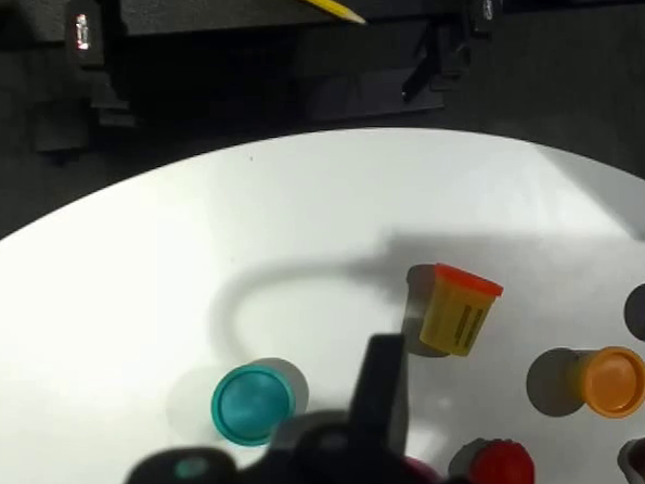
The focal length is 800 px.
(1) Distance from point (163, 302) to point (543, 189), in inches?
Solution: roughly 11.2 in
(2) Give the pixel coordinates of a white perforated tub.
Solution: not visible
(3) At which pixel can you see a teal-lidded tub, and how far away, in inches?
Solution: (253, 403), 20.4 in
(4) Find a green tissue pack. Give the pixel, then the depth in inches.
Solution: no green tissue pack visible
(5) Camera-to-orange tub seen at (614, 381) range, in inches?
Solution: roughly 21.0 in
